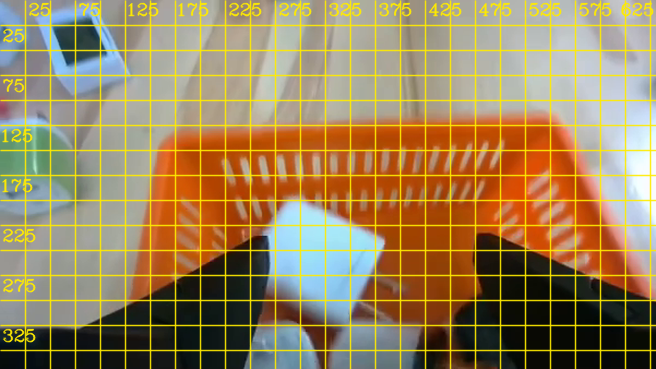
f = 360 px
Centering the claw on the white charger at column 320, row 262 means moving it 2cm left and 2cm down.
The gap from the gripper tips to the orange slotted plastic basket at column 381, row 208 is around 6cm.
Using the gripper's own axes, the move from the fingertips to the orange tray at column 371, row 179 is 0cm left, 1cm up and 5cm forward.
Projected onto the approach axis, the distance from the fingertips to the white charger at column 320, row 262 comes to 2cm.
